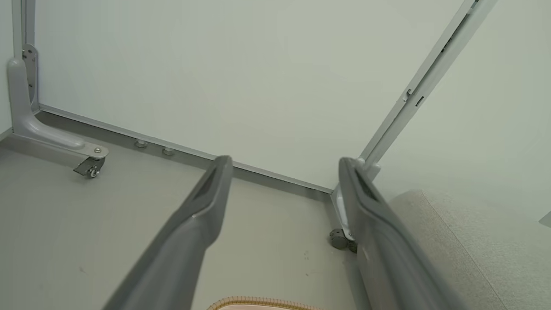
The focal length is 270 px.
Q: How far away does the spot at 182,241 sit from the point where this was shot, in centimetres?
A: Roughly 7.4 centimetres.
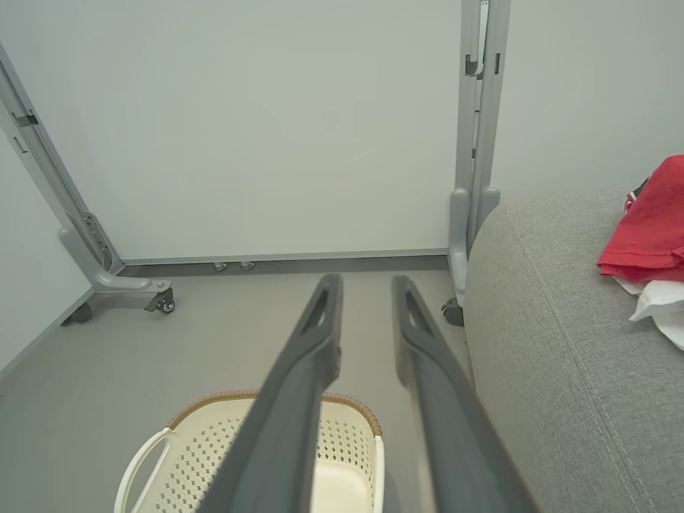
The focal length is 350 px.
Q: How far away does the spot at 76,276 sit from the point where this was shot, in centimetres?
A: Roughly 88.6 centimetres.
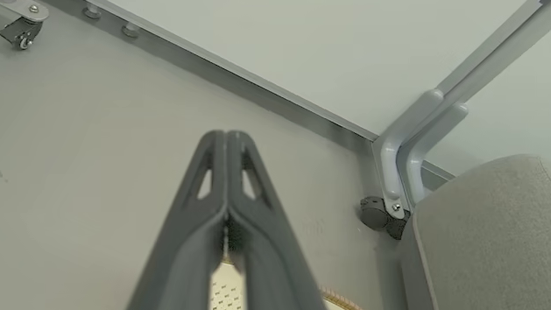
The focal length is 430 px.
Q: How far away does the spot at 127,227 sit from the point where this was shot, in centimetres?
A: Roughly 60.3 centimetres.
